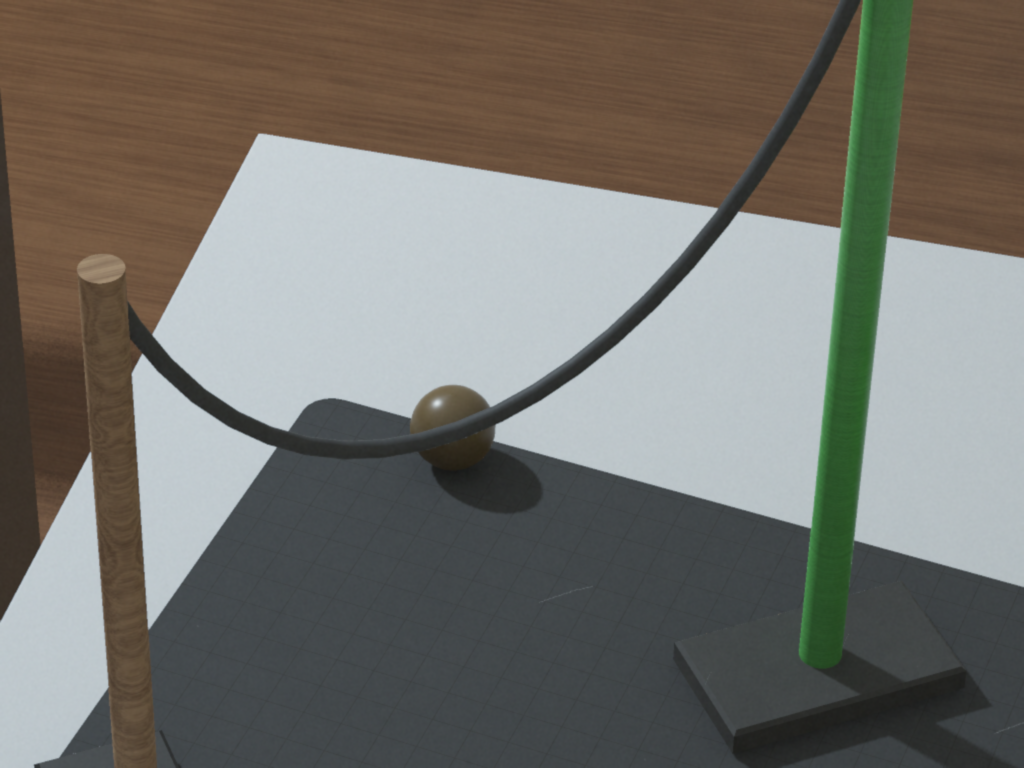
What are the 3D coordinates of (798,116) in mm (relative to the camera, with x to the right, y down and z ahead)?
(116, -109, 1429)

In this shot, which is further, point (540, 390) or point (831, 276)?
point (831, 276)

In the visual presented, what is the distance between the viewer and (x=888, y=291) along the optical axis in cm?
188.5

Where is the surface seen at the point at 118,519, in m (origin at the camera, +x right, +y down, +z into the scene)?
(-0.158, 0.054, 1.413)

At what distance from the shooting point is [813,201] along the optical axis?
301.6 cm

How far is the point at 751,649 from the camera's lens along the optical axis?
1647mm

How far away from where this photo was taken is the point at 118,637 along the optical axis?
4.772 ft

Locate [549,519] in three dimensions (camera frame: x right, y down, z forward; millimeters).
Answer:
(18, 67, 1737)

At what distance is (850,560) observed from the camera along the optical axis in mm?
1601

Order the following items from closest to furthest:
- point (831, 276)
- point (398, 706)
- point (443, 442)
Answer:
point (443, 442), point (398, 706), point (831, 276)

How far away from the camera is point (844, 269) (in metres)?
1.493

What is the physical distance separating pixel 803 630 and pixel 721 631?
0.144 ft

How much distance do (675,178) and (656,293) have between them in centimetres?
158.6

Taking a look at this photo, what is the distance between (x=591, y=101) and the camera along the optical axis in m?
3.125

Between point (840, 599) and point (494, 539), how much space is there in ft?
0.643

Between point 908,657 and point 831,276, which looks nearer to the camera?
point 908,657

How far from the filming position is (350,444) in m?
1.448

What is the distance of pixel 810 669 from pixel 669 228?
0.364 metres

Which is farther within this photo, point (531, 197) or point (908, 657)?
point (531, 197)

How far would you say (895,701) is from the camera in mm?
1635

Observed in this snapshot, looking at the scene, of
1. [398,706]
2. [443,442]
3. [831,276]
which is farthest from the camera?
[831,276]

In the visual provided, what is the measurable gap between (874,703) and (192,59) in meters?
1.659

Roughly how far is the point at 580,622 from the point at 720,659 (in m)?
0.077
